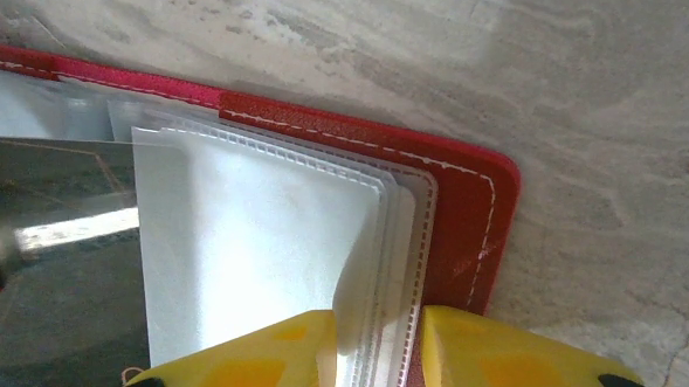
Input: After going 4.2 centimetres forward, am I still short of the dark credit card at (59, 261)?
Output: No
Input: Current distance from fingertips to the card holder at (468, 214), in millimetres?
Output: 32
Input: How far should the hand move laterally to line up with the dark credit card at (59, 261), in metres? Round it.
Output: 0.08 to the left
